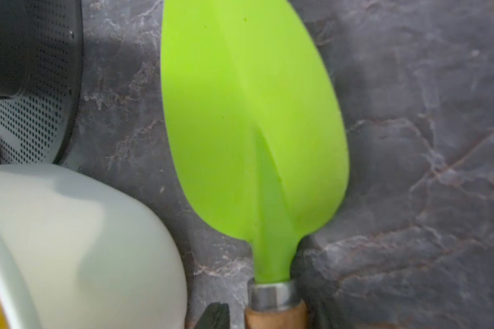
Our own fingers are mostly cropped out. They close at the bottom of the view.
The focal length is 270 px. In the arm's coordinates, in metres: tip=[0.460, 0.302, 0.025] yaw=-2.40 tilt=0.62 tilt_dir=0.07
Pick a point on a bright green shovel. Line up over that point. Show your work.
Bright green shovel: pixel (252, 112)
Going straight down, the gripper lands at: (273, 323)
Error right in the picture ~ -0.002 m
Error up in the picture ~ 0.067 m
Picture right, in the arm's axes = (cos(yaw), sin(yaw)) = (cos(-2.40), sin(-2.40)) = (-0.737, -0.675)
Picture up, in the arm's axes = (-sin(yaw), cos(yaw)) = (0.675, -0.737)
Move = error right * picture right + error up * picture up = -0.002 * (-0.737, -0.675) + 0.067 * (0.675, -0.737) = (0.047, -0.048) m
Goal = tip + move = (0.460, 0.302) + (0.047, -0.048) = (0.507, 0.254) m
Length of the move = sqrt(0.047**2 + (-0.048)**2) = 0.067 m
Lined up before moving (within 0.02 m)? 0.067 >= 0.02, so no
